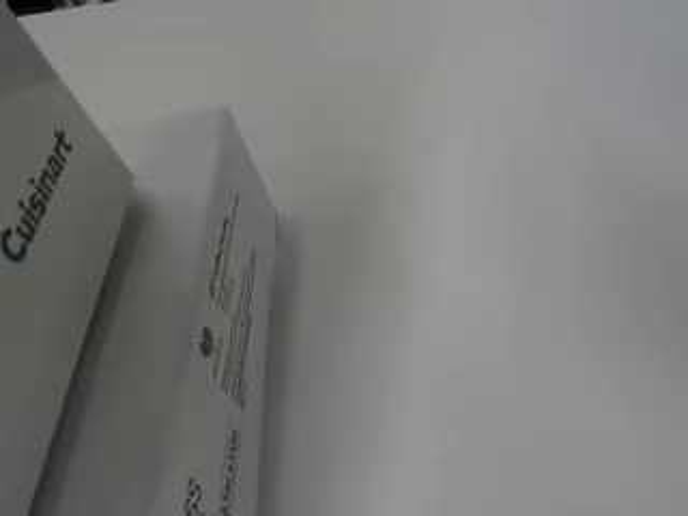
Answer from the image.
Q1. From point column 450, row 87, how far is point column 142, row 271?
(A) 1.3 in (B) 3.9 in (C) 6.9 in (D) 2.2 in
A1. (C)

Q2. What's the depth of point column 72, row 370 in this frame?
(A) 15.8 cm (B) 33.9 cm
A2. (A)

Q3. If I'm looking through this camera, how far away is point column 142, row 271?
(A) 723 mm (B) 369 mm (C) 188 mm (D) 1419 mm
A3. (C)

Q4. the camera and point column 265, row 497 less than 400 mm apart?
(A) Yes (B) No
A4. (A)

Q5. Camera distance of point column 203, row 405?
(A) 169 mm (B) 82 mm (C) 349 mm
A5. (A)

